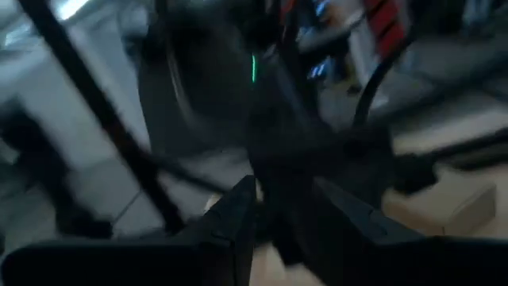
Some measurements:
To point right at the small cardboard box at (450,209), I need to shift 24.8 centimetres to the right and 14.5 centimetres down.
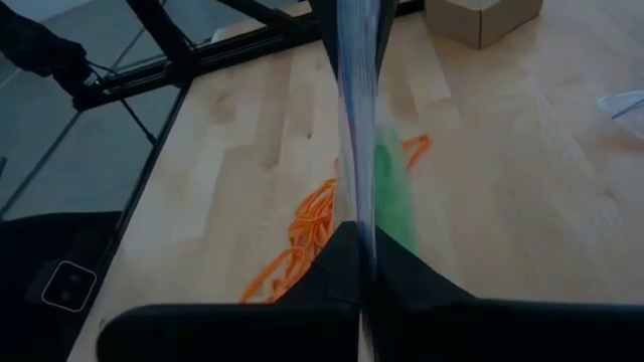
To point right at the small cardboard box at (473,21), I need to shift 17.2 centimetres to the right and 10.2 centimetres up.
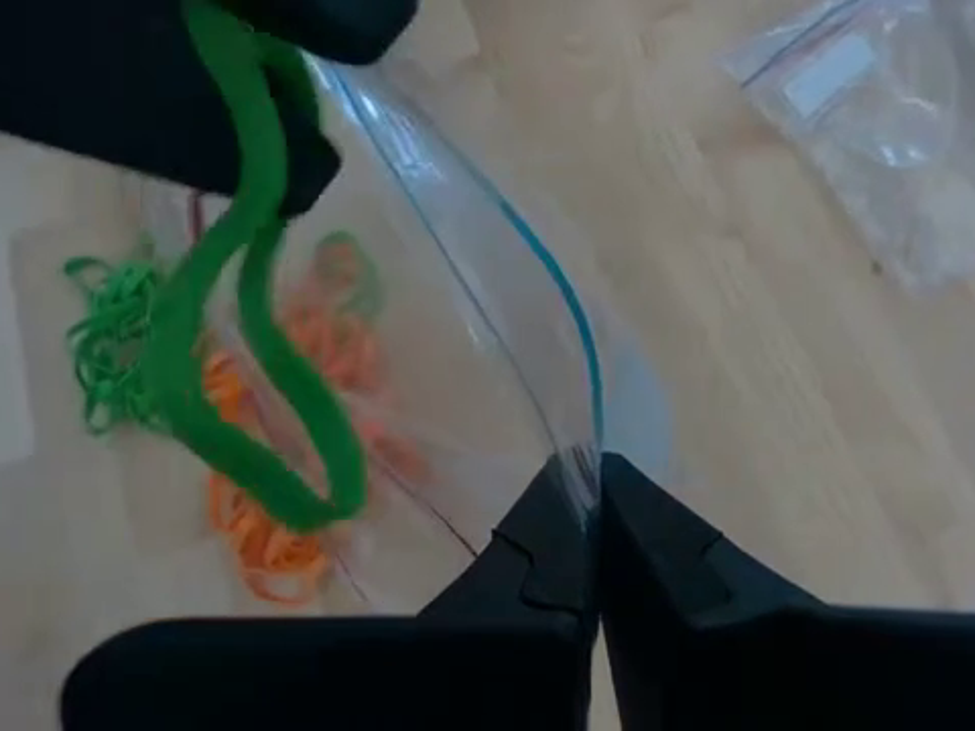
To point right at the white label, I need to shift 16.1 centimetres to the right and 8.6 centimetres up.
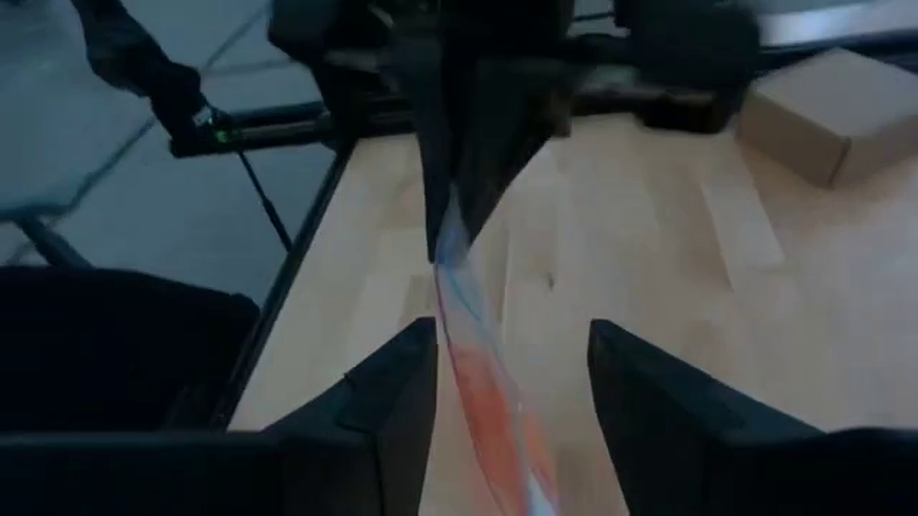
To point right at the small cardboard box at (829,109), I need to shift 28.9 centimetres to the right and 3.8 centimetres up.
